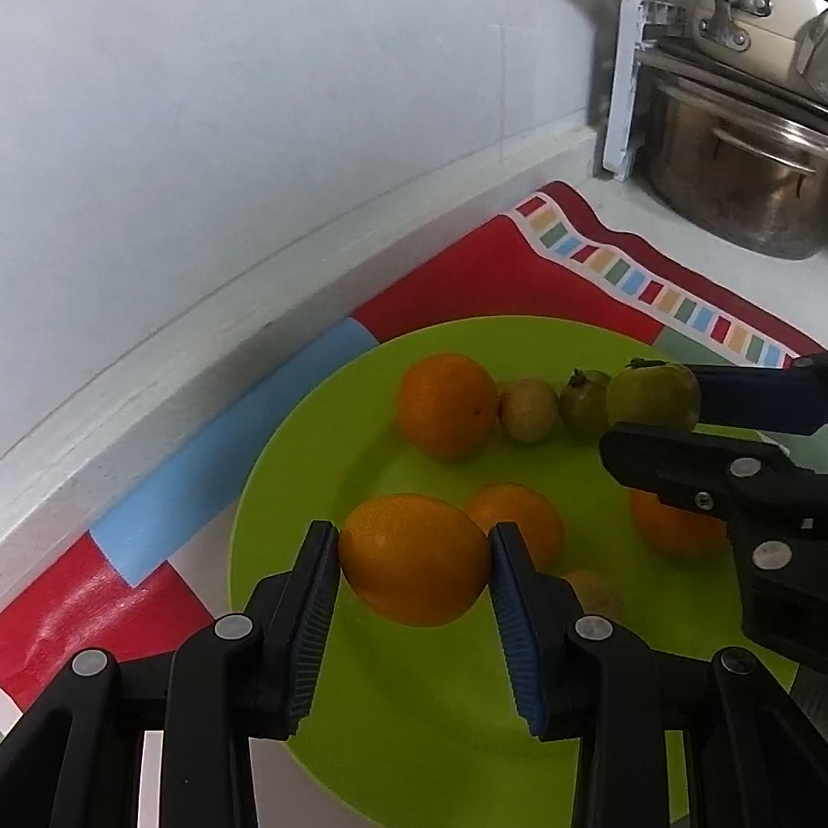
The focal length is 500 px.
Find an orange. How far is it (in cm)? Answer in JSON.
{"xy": [411, 555], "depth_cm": 10.3}
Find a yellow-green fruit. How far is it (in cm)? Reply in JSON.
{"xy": [653, 395], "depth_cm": 12.5}
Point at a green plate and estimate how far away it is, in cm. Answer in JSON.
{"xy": [416, 734], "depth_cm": 12.8}
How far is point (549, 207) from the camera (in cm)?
29.9
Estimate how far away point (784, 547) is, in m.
0.063
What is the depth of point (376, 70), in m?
0.188
